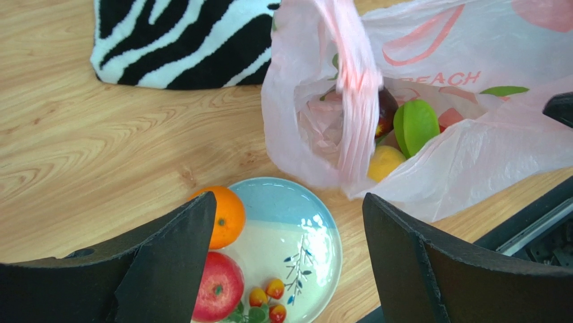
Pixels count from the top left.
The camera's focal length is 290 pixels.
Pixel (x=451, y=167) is 154 mm above the table.
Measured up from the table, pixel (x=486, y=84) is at 190 mm.
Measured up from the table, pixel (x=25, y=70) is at 0 mm.
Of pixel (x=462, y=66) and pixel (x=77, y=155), pixel (x=77, y=155) is lower.
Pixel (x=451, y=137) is 162 mm above the table.
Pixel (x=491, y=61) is 210 mm above the table.
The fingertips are 271 mm off the table.
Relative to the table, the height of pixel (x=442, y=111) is 101 mm.
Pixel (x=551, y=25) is 251 mm above the table.
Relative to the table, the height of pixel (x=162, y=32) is 22 mm.
